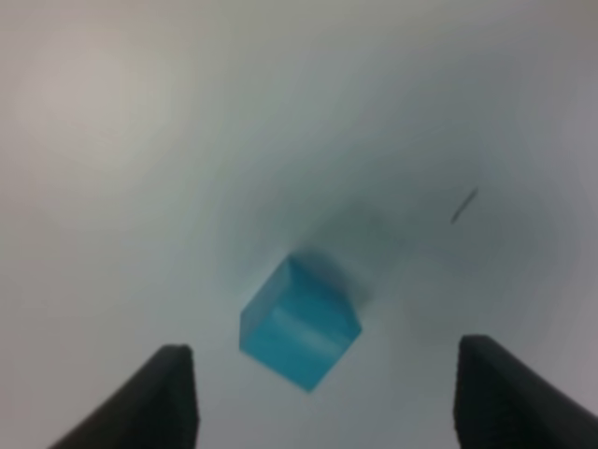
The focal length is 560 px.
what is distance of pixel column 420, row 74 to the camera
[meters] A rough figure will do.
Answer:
0.25 m
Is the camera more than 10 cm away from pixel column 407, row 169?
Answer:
yes
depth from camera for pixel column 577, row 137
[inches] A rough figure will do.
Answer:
10 in
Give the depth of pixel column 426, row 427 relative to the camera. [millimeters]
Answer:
295 mm
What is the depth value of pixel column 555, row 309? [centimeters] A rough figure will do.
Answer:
29 cm
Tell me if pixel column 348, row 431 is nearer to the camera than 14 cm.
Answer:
no
